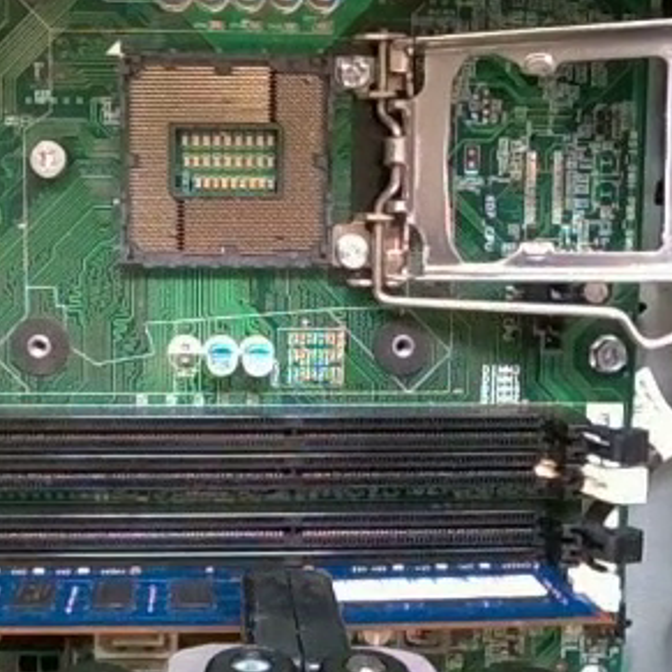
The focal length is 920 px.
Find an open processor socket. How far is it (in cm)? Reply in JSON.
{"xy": [222, 158], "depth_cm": 18.5}
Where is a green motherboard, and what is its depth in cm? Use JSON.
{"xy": [58, 259], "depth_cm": 18.7}
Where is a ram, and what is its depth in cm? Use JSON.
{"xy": [58, 599], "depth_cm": 17.5}
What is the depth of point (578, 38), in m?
0.171
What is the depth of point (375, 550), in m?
0.187
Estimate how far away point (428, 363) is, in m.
0.191
